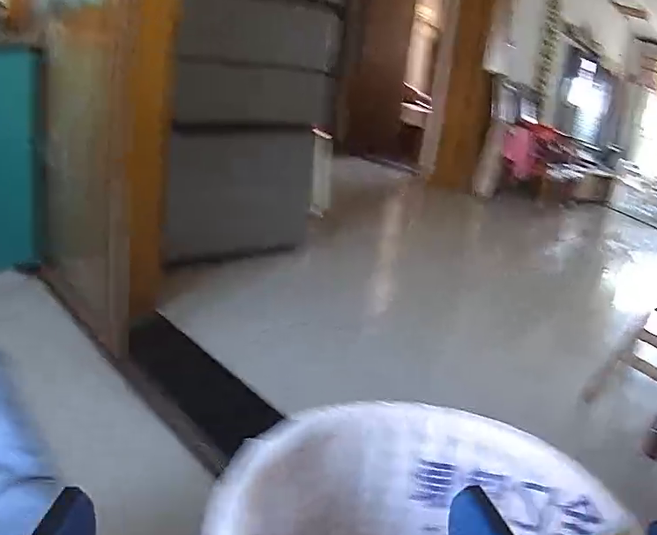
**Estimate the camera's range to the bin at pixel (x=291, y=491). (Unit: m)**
0.348

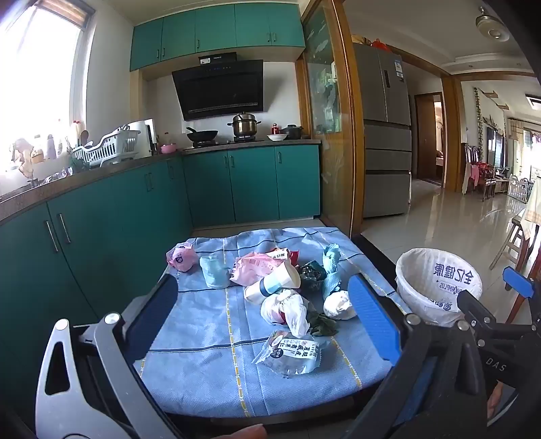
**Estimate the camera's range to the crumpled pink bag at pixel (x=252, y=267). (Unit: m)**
0.409

